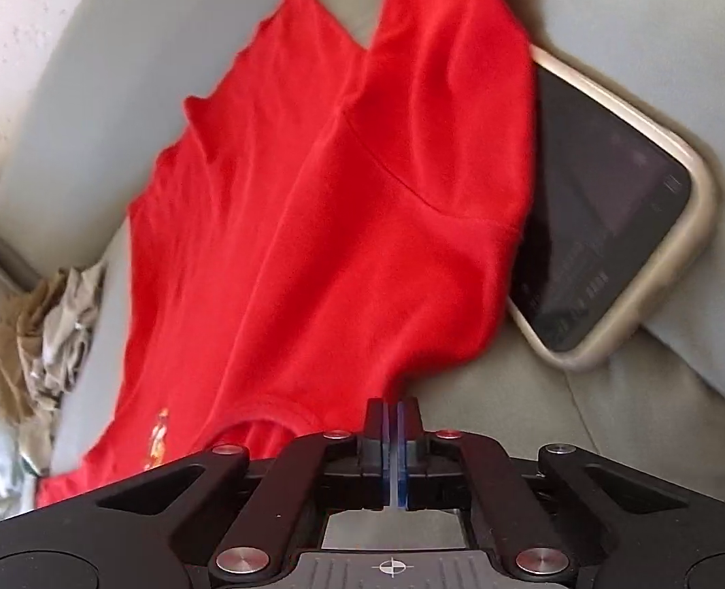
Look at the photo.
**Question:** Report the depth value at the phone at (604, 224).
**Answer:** about 14.4 centimeters

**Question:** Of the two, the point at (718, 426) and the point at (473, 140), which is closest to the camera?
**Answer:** the point at (718, 426)

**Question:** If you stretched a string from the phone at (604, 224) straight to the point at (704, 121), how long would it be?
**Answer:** about 4.6 centimeters

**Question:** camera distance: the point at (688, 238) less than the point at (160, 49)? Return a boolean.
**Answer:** true

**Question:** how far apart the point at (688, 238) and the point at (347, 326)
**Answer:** about 14.3 centimeters

